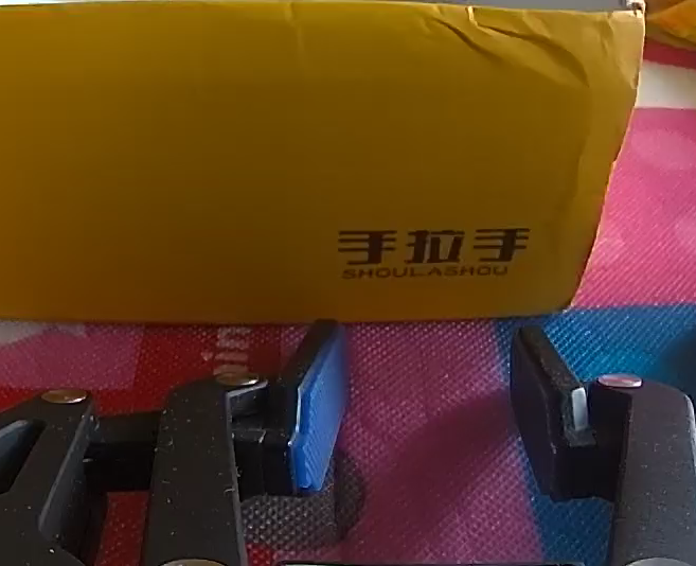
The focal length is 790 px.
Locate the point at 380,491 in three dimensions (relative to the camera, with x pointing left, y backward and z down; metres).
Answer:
(-0.006, -0.147, 0.040)

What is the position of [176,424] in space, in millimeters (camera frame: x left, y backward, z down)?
(20, -91, 17)

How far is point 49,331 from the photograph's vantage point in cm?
17.1

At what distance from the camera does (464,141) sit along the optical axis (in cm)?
14.1

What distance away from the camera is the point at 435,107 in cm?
13.5

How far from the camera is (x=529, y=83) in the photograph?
0.438ft

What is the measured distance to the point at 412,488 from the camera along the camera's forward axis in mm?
148

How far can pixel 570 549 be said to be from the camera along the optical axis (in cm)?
13.7

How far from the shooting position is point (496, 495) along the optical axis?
147 millimetres

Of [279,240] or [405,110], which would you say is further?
[279,240]

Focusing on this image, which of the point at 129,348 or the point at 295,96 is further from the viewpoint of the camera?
the point at 129,348

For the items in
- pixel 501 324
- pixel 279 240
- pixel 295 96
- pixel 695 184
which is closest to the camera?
pixel 295 96

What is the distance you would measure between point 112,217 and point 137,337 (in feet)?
0.11

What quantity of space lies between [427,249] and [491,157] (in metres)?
0.03

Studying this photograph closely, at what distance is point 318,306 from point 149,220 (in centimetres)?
4.1

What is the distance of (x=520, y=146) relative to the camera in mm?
143

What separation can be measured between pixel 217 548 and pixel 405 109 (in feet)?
0.29
